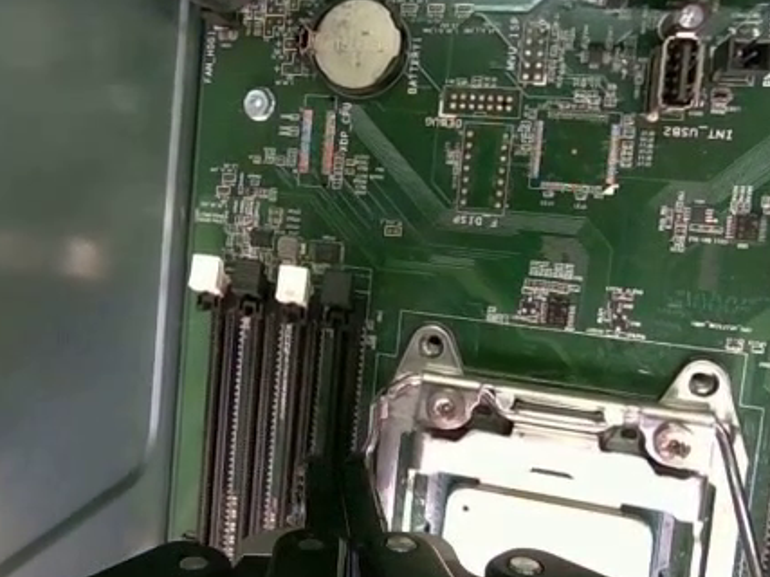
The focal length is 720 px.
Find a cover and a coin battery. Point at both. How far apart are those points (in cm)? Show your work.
Cover: at (536, 431), depth: about 15.0 cm
Coin battery: at (359, 42), depth: about 15.8 cm
Offset across the image: about 9.2 cm
Depth offset = 15.8 - 15.0 = 0.8 cm
Straight-line distance = sqrt(offset across the image^2 + depth offset^2) = sqrt(9.2^2 + 0.8^2) = 9.2 cm
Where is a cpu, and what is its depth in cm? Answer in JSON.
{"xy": [563, 509], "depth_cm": 14.8}
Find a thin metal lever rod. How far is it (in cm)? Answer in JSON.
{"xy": [747, 538], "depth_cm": 14.2}
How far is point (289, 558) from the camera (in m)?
0.11
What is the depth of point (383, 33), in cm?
15.7
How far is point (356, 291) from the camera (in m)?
0.17
